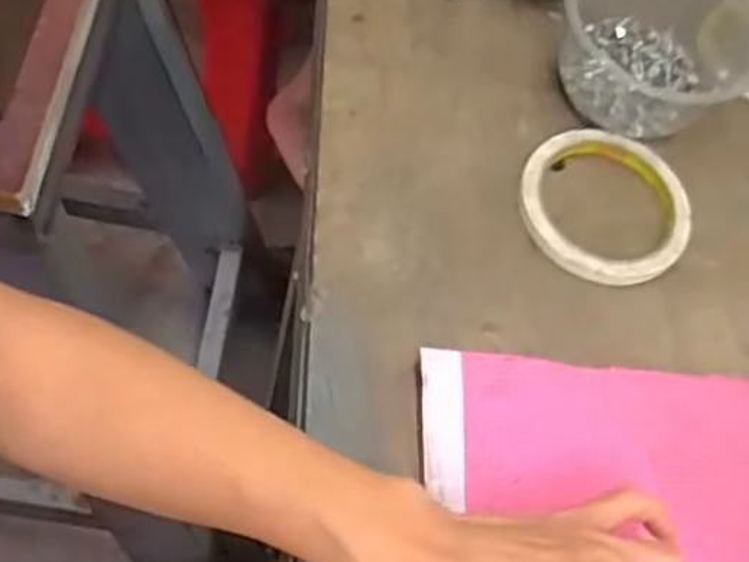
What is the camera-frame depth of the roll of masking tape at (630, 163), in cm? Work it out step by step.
Edge pixels: (519, 208), (691, 208)
Actual size parallel to the image plane ≈ 9.7 cm
Size in pixels = 691 − 519 = 172 px
Focal length ≈ 870 px
Depth = focal length × actual size ÷ size in pixels = 870 × 9.7 ÷ 172 = 49.1 cm
